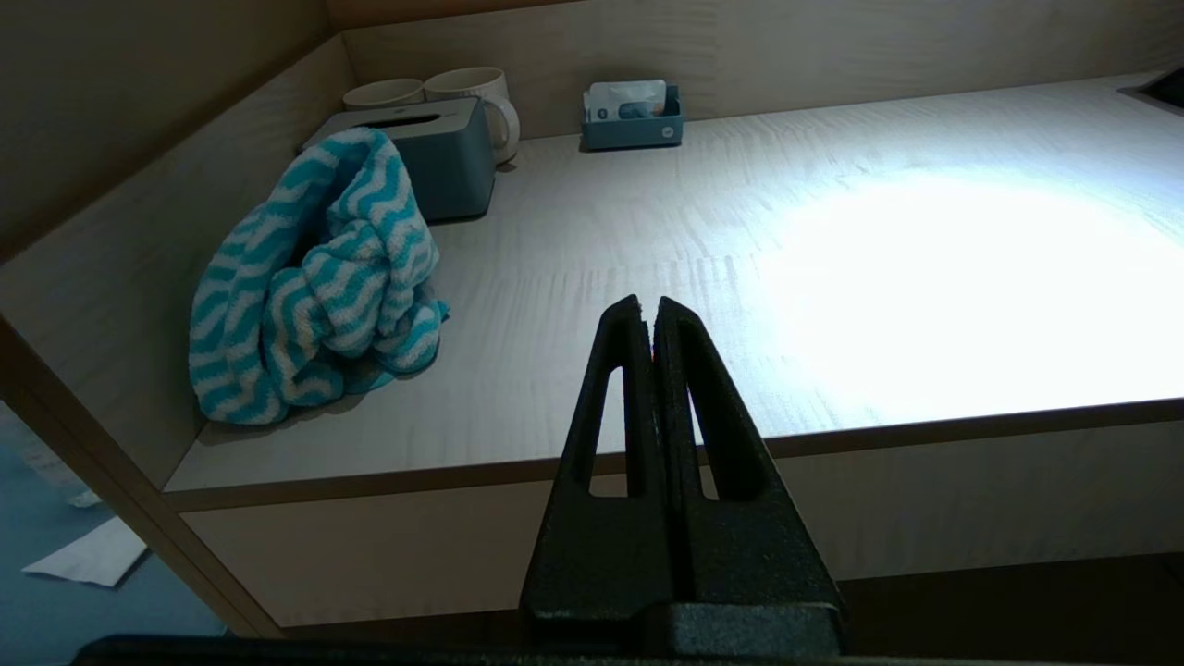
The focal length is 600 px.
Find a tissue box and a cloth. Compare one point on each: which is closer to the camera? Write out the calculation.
Tissue box: at (643, 132), depth ≈ 67.8 cm
Cloth: at (314, 322), depth ≈ 36.6 cm
Comparison: 36.6 < 67.8
Closer to the camera: cloth
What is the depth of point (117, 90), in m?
0.370
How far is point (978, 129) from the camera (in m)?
0.645
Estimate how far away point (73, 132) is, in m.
0.336
